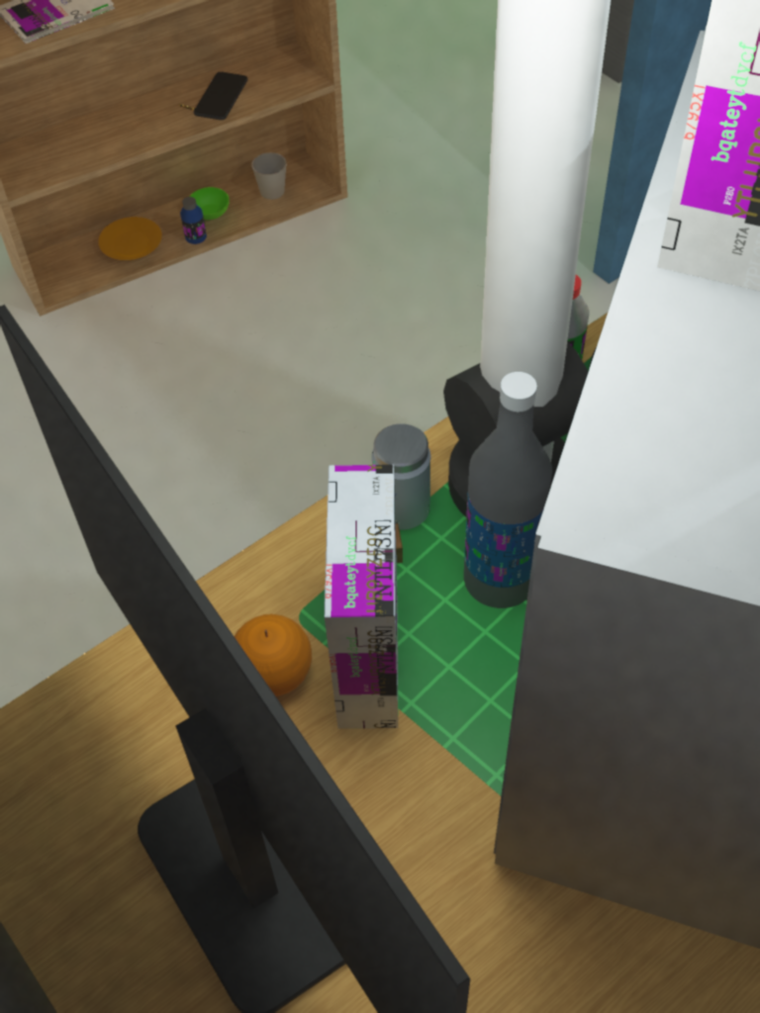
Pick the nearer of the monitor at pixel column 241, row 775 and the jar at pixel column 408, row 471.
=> The monitor
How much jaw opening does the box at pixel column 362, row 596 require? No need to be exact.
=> 6 cm
